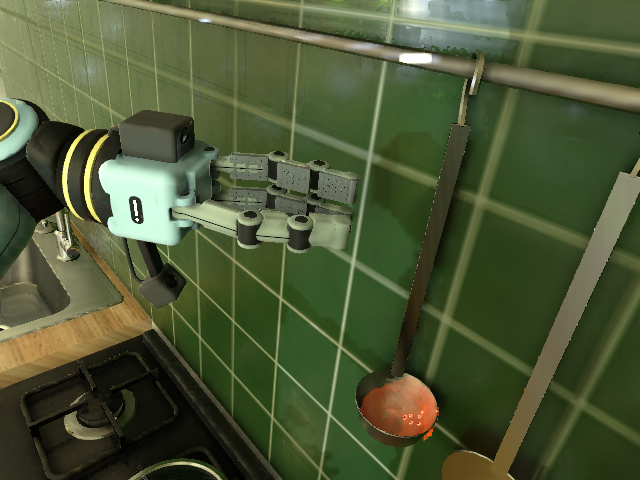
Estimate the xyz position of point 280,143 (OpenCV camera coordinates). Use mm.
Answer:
(-43, -106, 489)

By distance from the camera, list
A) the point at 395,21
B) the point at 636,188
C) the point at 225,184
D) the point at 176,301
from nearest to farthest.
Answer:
the point at 636,188
the point at 395,21
the point at 225,184
the point at 176,301

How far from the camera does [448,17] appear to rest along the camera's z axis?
1.020 ft

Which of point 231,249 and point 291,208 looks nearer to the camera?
point 291,208

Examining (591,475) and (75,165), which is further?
(591,475)

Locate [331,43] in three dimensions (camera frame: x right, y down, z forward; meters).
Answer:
(0.009, -0.150, 0.342)

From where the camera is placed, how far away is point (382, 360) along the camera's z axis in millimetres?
453

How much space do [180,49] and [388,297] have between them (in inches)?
17.23

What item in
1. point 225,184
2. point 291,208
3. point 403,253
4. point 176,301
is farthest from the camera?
point 176,301

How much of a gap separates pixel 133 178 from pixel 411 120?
0.697ft

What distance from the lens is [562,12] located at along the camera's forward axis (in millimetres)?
259

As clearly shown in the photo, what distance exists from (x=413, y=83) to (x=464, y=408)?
276 mm

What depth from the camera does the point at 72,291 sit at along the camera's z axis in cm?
106.1

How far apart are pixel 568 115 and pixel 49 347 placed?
3.222ft

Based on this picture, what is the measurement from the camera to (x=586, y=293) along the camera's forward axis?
9.92 inches

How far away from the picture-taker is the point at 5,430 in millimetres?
754

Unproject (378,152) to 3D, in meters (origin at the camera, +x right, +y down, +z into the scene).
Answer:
(0.051, -0.076, 0.388)

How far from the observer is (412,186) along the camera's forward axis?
1.215ft

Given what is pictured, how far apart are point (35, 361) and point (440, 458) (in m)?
0.803

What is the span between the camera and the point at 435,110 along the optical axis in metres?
0.337

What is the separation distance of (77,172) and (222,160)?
0.292 ft

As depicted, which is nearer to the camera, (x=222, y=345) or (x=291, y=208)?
(x=291, y=208)

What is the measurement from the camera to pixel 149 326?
3.340 ft
